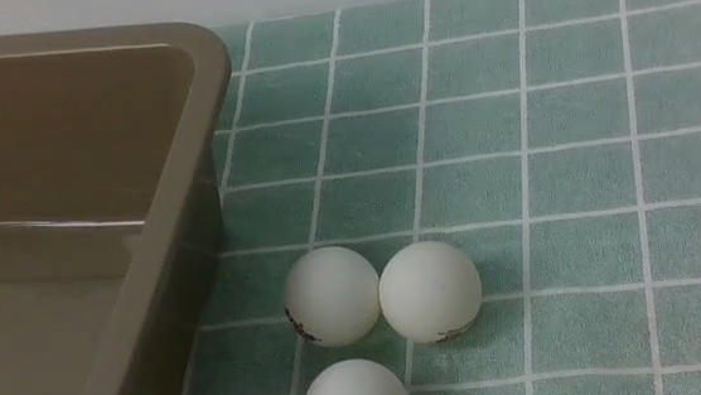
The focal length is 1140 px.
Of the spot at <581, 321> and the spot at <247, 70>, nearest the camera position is the spot at <581, 321>.
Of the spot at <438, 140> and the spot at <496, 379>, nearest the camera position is the spot at <496, 379>.
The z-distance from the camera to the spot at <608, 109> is 52 centimetres.
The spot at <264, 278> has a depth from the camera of 51 centimetres.
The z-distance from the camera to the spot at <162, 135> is 52 centimetres.
